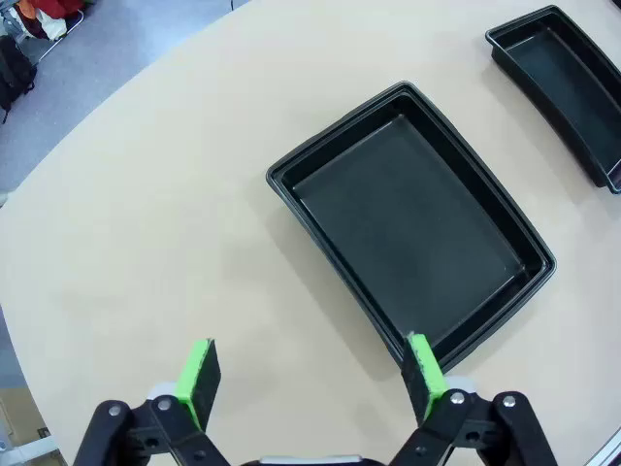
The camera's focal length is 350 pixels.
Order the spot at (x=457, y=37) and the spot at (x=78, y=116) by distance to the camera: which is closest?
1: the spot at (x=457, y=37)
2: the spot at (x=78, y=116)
1
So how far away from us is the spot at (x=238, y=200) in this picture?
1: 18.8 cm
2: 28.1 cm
2
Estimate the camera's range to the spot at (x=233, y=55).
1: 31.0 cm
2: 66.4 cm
1
